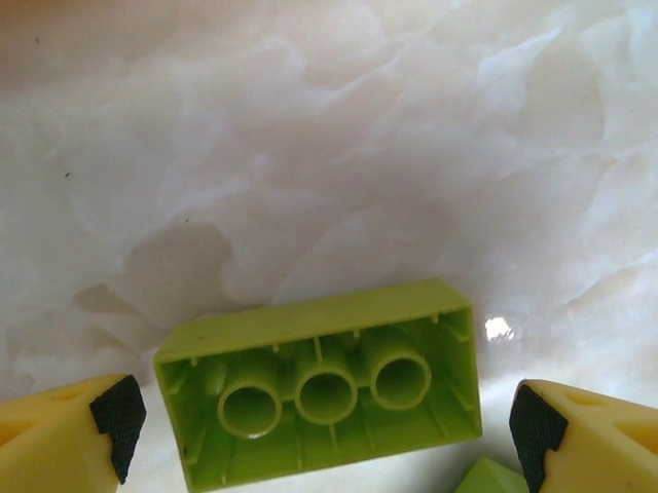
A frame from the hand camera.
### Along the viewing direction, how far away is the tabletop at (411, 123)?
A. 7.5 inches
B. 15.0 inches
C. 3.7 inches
C.

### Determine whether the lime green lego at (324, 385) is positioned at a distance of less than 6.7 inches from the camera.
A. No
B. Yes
B.

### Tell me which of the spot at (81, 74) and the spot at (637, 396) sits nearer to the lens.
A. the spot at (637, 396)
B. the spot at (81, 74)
B.

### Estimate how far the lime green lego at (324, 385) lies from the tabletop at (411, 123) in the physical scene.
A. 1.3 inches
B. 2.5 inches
B.

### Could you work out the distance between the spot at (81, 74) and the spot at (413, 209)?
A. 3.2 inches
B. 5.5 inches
A.

